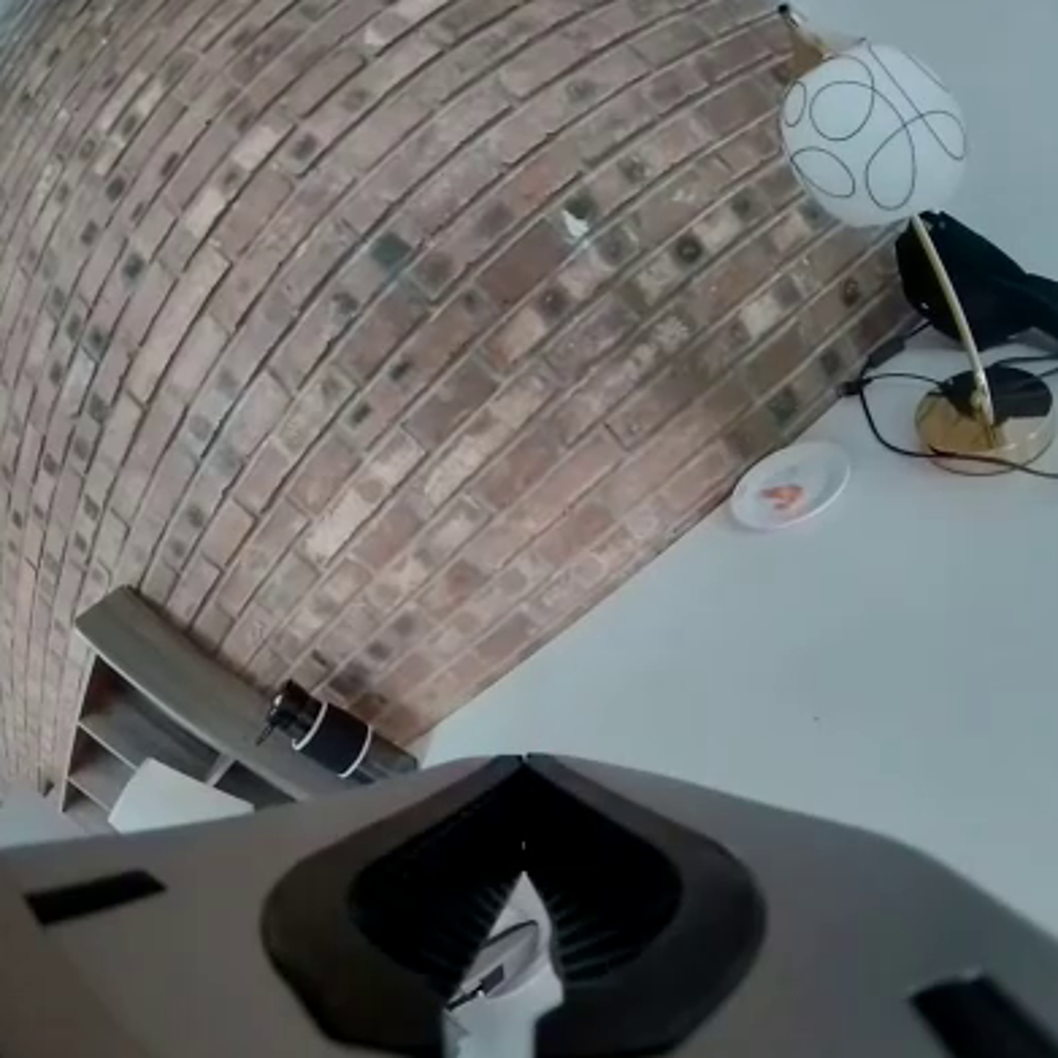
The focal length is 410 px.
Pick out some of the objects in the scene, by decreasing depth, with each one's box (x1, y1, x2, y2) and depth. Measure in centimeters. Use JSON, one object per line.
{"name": "black bottle", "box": [262, 682, 419, 785], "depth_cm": 53.2}
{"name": "gray shelf", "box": [76, 587, 352, 806], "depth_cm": 53.0}
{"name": "white plate", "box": [731, 441, 850, 530], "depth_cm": 43.9}

